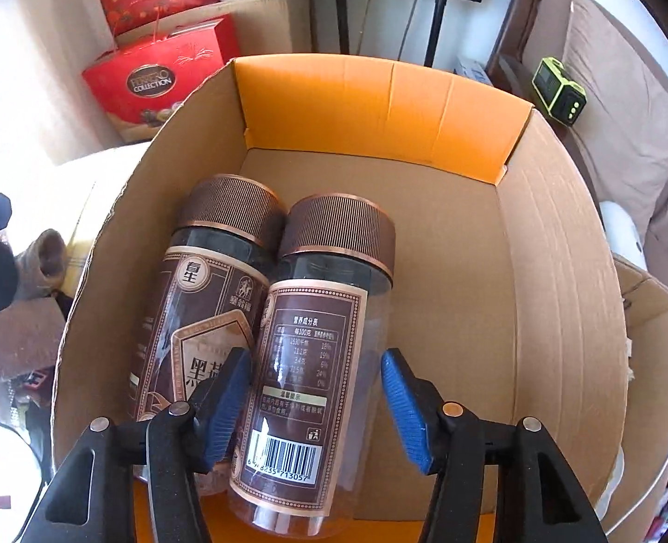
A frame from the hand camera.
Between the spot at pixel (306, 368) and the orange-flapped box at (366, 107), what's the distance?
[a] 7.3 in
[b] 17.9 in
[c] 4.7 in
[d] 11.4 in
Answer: [a]
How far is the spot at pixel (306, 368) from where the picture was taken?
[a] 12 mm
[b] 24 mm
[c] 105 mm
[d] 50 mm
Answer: [c]
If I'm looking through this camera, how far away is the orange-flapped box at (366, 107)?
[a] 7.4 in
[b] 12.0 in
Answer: [a]
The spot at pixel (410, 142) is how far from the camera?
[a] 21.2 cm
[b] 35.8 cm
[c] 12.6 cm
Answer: [a]
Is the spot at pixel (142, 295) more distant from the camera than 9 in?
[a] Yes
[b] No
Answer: [b]
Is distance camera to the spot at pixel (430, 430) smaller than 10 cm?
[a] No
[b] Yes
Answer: [b]
